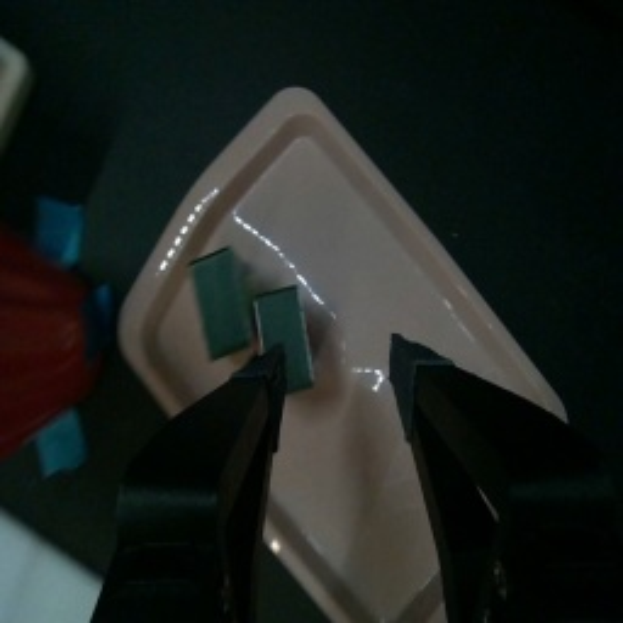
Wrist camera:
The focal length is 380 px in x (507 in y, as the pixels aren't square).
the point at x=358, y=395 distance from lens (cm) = 20.6
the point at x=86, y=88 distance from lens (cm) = 21.0
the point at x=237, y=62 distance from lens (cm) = 21.3
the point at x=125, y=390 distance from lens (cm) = 20.4
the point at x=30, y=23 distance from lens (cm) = 21.1
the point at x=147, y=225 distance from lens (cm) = 20.8
